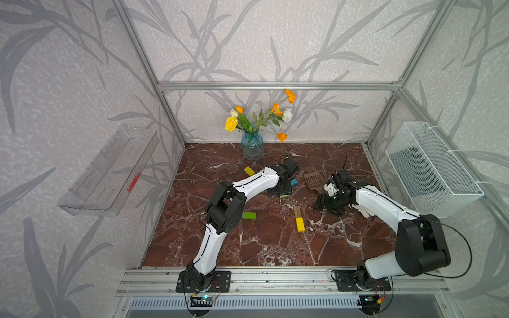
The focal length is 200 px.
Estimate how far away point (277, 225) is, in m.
0.90
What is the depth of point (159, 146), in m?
1.03
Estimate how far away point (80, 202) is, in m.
0.59
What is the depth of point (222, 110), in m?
1.09
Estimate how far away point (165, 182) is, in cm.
107.9
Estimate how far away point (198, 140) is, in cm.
127.4
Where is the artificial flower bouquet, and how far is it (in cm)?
(236, 121), 92.4 cm
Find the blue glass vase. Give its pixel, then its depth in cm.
(252, 143), 105.9 cm
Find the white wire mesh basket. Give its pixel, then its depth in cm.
(444, 191), 60.9 cm
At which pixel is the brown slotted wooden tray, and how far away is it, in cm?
(315, 181), 105.2 cm
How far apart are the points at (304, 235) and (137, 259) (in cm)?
73.6
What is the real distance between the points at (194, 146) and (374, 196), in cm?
102.8
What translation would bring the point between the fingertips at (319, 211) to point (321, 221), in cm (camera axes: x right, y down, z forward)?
2.0, 5.8, 3.8
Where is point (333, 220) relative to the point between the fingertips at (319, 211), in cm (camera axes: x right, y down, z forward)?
7.5, 5.5, 3.6
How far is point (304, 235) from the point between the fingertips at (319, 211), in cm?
12.7
